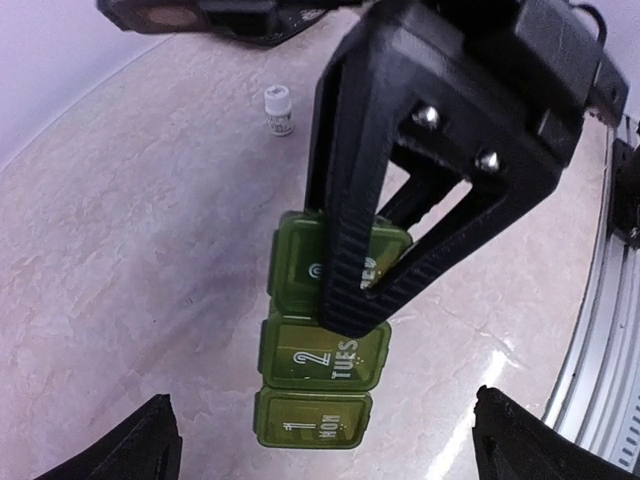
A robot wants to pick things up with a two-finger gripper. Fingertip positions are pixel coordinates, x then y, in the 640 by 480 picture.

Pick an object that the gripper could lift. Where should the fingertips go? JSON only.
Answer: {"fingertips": [[257, 118], [300, 113]]}

